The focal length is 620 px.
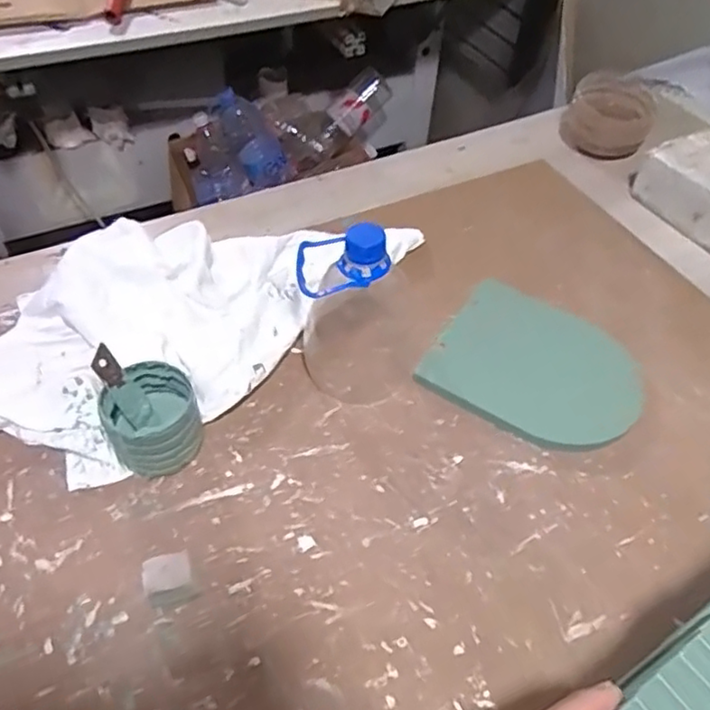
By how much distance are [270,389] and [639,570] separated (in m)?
0.31

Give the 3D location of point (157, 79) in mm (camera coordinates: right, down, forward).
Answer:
(-482, -671, 1525)

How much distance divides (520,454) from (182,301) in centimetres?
31.4

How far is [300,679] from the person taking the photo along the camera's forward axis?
15.27 inches

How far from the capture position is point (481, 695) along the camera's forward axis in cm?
38.3

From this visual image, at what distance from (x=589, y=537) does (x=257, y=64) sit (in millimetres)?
1525

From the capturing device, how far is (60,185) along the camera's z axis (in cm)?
154.8

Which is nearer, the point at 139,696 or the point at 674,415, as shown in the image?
the point at 139,696

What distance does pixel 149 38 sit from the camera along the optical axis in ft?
3.54

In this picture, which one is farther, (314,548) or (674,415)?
(674,415)

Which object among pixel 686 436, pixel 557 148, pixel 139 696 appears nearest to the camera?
pixel 139 696

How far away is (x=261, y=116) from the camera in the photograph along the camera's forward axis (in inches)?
60.16

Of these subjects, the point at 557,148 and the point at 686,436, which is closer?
the point at 686,436

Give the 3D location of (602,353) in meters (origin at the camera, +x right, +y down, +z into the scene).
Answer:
(0.210, -0.001, 0.530)

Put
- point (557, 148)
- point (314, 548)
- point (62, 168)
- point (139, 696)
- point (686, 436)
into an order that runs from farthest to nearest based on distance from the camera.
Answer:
point (62, 168) > point (557, 148) > point (686, 436) > point (314, 548) > point (139, 696)

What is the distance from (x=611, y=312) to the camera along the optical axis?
613 millimetres

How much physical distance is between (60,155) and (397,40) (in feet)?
2.93

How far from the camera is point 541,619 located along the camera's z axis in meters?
0.42

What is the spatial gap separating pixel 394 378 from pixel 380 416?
0.134ft

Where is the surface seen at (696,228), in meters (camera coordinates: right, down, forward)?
(0.367, -0.135, 0.671)

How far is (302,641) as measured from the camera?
1.319 feet

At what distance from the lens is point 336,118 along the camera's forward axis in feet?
5.00

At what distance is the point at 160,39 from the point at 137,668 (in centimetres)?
104.7
